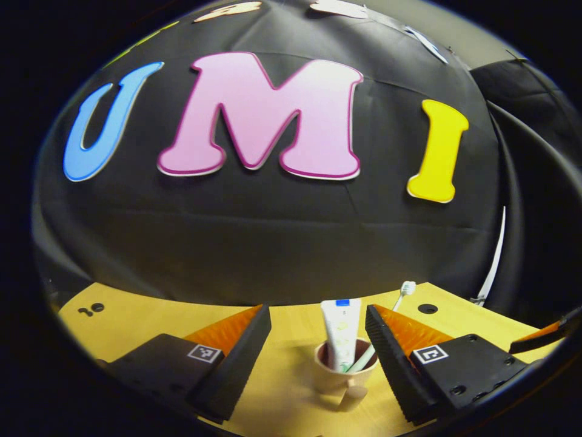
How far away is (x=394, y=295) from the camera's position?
1.333ft

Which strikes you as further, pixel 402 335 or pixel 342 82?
pixel 342 82

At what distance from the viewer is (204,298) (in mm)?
368

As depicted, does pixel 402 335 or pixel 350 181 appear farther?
pixel 350 181

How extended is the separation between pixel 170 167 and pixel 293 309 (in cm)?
40.4

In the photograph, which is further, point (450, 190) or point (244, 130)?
point (450, 190)

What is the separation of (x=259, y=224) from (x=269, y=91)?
0.273 metres

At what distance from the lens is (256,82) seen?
265mm

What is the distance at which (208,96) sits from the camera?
0.256 metres

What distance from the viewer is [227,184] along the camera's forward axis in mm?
311

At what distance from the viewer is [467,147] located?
0.347 metres

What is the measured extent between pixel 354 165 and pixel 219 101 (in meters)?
0.282

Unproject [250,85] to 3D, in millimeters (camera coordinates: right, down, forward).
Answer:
(-84, -267, 265)

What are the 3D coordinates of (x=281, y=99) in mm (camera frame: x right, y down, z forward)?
(-26, -236, 282)

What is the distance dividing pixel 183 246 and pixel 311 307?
31.0 cm

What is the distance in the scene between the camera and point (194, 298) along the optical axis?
0.367 metres

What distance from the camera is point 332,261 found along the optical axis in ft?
1.256

